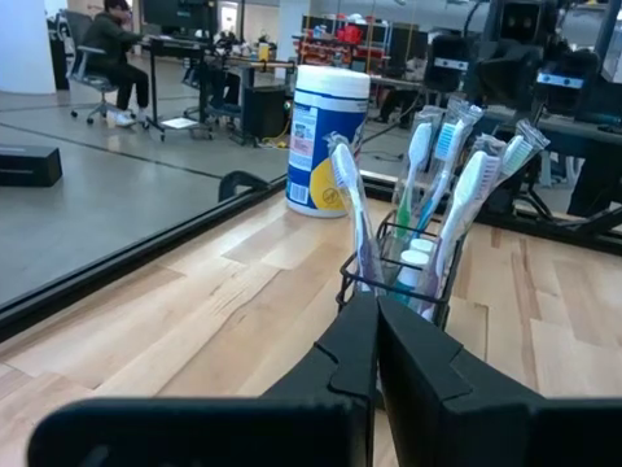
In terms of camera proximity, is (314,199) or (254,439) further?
(314,199)

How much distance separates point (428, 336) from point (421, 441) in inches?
0.73

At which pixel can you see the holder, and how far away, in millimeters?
(402, 278), 325 millimeters

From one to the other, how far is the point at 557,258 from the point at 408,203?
1.395ft

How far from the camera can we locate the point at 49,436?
3.7 cm

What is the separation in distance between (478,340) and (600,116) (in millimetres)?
1079

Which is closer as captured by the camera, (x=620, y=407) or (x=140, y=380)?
(x=620, y=407)

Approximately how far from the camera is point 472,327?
0.458m

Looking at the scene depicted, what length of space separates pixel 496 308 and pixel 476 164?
0.280 m

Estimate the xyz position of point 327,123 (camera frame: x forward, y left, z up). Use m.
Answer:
(0.650, -0.026, 0.169)

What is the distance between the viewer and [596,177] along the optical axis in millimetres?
1019

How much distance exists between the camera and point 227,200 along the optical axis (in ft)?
2.329

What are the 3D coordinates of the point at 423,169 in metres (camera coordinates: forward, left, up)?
(0.375, -0.102, 0.058)

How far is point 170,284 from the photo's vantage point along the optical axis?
0.480 meters

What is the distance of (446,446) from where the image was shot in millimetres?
57

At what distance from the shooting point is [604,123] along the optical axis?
1.152 metres

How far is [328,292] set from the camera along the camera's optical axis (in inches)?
19.64

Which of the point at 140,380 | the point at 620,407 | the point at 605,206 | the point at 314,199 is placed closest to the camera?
the point at 620,407
